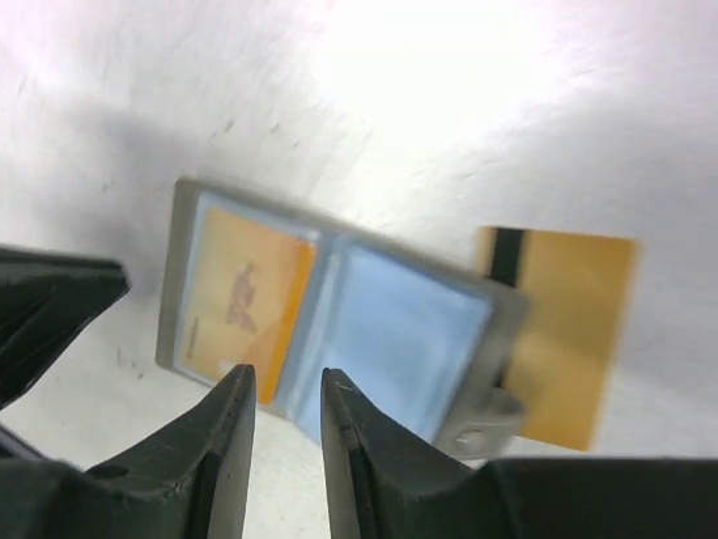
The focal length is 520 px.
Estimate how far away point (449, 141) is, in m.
0.19
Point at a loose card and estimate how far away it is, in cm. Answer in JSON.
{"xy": [555, 335], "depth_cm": 19.5}
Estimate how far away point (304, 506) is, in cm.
27.6
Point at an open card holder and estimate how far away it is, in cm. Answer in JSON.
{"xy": [324, 327], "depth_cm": 23.3}
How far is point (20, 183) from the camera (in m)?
0.30
